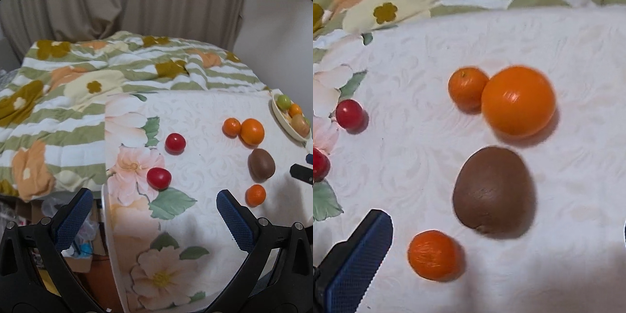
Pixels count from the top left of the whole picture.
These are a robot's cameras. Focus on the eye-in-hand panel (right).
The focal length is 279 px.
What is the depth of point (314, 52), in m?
0.640
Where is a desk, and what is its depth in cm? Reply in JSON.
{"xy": [619, 170], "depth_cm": 20.0}
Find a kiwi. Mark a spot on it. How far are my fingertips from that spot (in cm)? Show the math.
Where the fingertips would meet: at (509, 212), depth: about 12.9 cm
Kiwi: at (493, 198), depth: about 16.8 cm
Forward = object depth - fingertip depth = 16.8 - 12.9 = 3.9 cm
Right of the fingertips: about -0.9 cm
Down from the fingertips: about 0.2 cm
Straight-line distance = sqrt(forward^2 + right^2 + down^2) = sqrt(3.9^2 + (-0.9)^2 + 0.2^2) = 4.0 cm
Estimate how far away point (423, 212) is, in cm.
20.9
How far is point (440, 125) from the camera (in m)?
0.243
